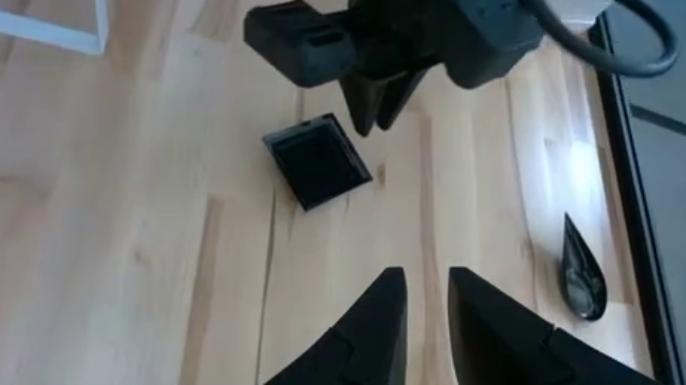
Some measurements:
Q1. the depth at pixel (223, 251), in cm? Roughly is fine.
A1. About 33 centimetres.

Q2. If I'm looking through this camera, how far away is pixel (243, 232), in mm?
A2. Roughly 335 millimetres.

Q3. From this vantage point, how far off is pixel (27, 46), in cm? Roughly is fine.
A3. 34 centimetres.

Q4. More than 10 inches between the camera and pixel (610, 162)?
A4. yes

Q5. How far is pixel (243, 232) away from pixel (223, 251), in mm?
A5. Around 19 millimetres.

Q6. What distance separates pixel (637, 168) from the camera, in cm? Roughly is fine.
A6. Roughly 49 centimetres.

